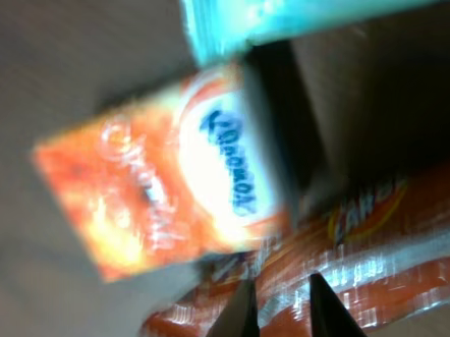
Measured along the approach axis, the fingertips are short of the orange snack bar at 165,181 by 0.027 m.
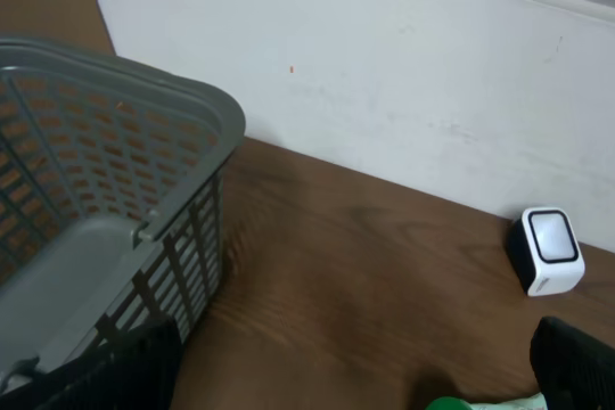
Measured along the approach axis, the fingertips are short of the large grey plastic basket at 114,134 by 0.333 m.
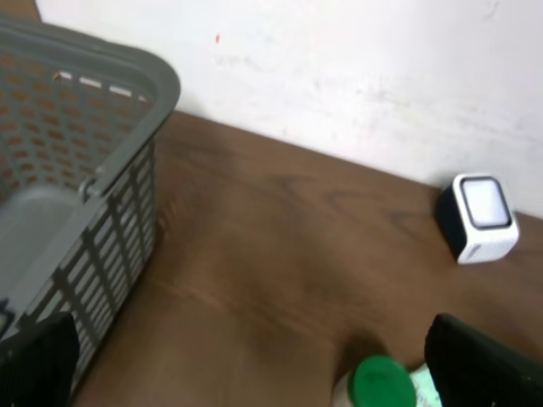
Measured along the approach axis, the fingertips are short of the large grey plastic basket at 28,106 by 0.358 m.
